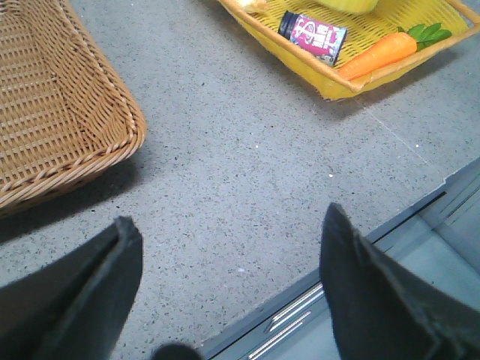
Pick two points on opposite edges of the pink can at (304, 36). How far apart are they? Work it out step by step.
True size ≈ 7.7 cm
Endpoints: (279, 28), (341, 48)
Size in the image = √((341 - 279)² + (48 - 28)²) = 65 px
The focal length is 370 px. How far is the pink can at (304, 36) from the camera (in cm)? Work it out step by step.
Depth = focal length × true size / size in the image = 370 × 7.7 / 65 = 43.8 cm
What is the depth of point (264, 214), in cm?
33.3
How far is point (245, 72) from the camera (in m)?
0.457
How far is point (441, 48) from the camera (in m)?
0.423
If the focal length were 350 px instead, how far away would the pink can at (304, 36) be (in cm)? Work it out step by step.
Depth = focal length × true size / size in the image = 350 × 7.7 / 65 = 41.5 cm
